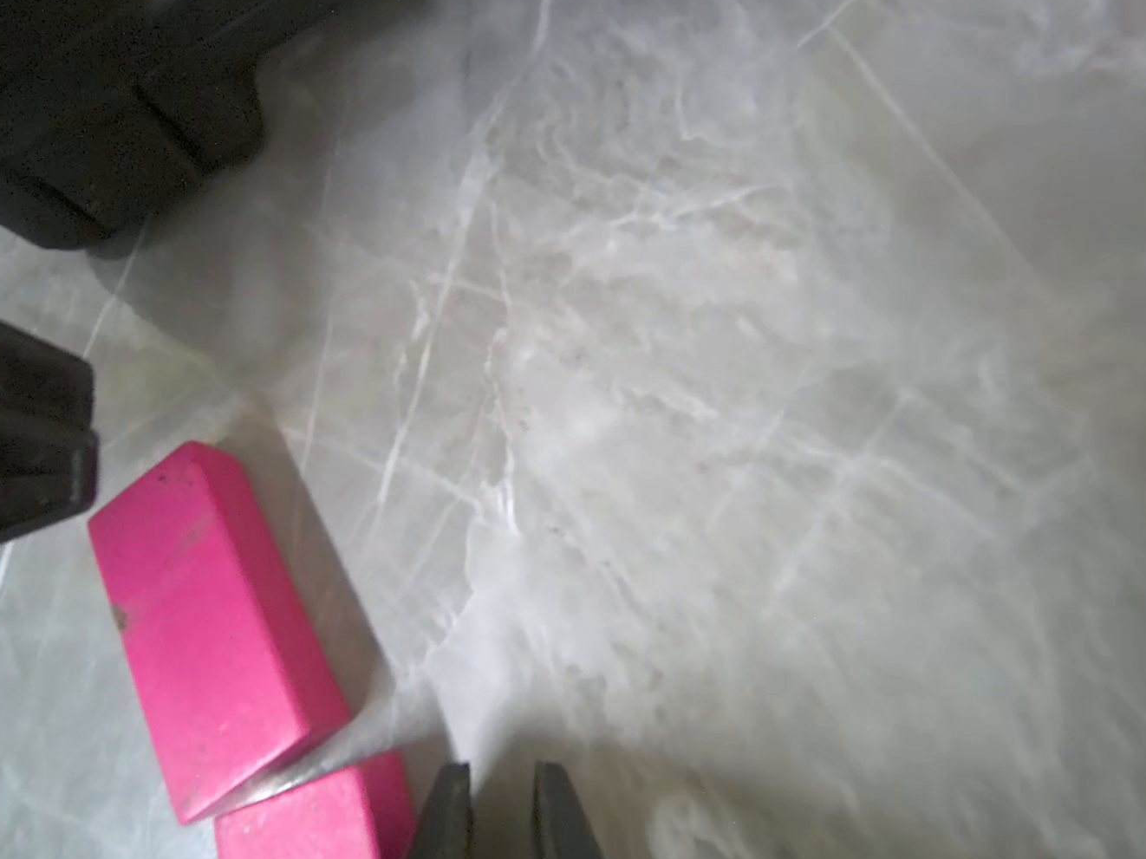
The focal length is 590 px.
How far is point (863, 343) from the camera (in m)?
0.104
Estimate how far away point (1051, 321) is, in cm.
9.8
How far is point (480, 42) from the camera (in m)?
0.144
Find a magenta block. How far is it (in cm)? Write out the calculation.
Pixel: (231, 674)
Edges: (139, 478), (264, 767)
Apparent size = sqrt((264 - 139)^2 + (767 - 478)^2) = 315 px
Actual size ≈ 5.9 cm
Distance = focal length * actual size / apparent size = 590 * 5.9 / 315 = 11.1 cm
